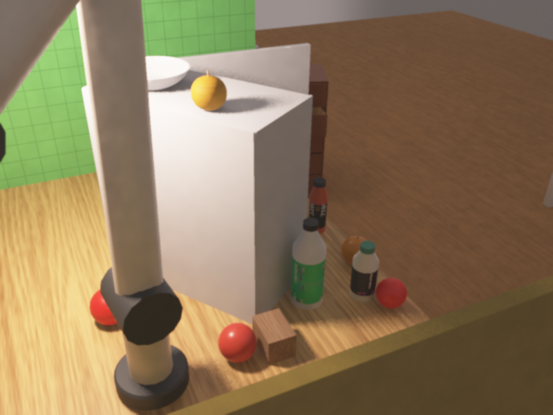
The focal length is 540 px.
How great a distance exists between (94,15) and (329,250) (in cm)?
82.3

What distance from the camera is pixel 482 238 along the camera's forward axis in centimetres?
246.1

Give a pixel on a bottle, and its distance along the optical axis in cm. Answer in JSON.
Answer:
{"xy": [308, 267], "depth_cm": 105.5}

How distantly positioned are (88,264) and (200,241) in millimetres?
343

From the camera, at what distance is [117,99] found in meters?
0.651

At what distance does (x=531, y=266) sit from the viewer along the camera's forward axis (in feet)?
7.518

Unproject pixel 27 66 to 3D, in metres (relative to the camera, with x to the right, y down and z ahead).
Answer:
(-0.247, -0.141, 0.543)

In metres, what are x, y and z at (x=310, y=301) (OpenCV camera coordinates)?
(0.069, 0.189, 1.101)

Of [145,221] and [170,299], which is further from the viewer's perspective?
[170,299]

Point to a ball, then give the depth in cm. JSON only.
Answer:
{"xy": [237, 342], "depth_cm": 95.1}

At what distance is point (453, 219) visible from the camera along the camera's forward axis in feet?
8.517

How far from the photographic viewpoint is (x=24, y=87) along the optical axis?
141.1 centimetres

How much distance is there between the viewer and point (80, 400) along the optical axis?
916 mm

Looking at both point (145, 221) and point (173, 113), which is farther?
point (173, 113)

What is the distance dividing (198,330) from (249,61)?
0.613m

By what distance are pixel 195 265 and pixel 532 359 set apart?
0.640m

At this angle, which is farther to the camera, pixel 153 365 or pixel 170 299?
pixel 153 365

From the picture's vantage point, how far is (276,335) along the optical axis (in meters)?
0.977

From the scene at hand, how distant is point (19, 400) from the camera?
3.001 feet

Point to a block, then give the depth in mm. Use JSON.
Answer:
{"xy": [274, 336], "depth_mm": 974}
